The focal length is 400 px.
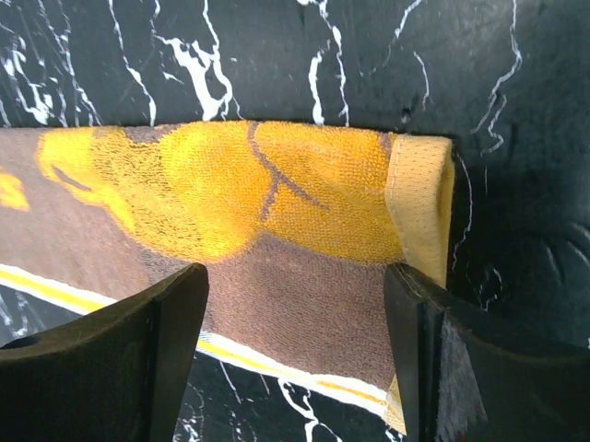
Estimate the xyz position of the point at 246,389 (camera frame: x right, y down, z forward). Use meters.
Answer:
(-0.028, 0.098, 0.233)

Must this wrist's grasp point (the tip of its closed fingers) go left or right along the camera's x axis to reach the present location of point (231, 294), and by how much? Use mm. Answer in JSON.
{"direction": "left", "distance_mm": 31}

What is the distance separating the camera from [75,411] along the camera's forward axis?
0.220 feet

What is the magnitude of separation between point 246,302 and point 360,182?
0.094 meters

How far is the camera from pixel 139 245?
22.8 centimetres

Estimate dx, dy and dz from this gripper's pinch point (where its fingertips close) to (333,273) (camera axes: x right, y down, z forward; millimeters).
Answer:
(15, 3, 14)

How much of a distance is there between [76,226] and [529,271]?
0.249 metres

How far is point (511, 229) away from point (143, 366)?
0.368 feet

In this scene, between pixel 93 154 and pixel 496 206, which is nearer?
pixel 496 206

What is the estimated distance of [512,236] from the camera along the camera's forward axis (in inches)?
4.86

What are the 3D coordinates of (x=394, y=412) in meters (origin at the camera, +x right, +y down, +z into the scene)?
(0.043, 0.083, 0.169)

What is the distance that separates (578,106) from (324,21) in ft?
0.263

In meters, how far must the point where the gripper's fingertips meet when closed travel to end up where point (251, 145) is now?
0.051

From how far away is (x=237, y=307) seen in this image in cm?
20.1

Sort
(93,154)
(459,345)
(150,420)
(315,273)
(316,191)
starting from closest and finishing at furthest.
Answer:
(459,345), (150,420), (316,191), (315,273), (93,154)

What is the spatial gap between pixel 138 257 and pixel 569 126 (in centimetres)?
21.3

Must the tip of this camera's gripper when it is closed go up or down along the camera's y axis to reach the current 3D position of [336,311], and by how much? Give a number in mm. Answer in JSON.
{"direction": "down", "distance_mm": 20}

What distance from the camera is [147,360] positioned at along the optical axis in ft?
0.313

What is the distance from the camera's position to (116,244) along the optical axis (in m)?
0.240

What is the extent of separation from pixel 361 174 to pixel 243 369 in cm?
14.7

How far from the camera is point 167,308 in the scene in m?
0.108

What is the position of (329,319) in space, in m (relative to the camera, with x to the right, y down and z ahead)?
(0.015, 0.043, 0.172)

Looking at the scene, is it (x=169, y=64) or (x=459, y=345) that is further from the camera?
(x=169, y=64)

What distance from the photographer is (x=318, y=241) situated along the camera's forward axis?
16.0 cm

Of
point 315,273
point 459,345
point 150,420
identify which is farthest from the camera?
point 315,273

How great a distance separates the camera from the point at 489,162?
0.119 meters

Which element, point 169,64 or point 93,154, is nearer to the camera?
point 169,64
